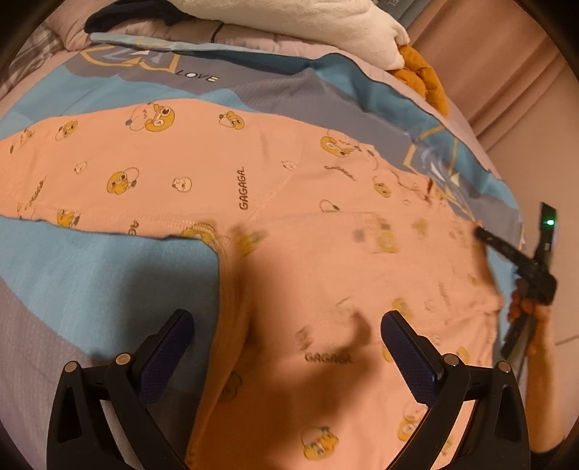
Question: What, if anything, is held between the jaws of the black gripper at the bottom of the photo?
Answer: Nothing is held between its jaws, which are open above the fabric.

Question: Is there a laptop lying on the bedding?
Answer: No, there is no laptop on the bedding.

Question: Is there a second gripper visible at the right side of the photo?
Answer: Yes, there is.

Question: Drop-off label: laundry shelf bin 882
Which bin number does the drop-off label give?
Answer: The label gives bin number 882.

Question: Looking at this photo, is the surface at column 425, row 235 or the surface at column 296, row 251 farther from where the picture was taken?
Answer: surface at column 425, row 235

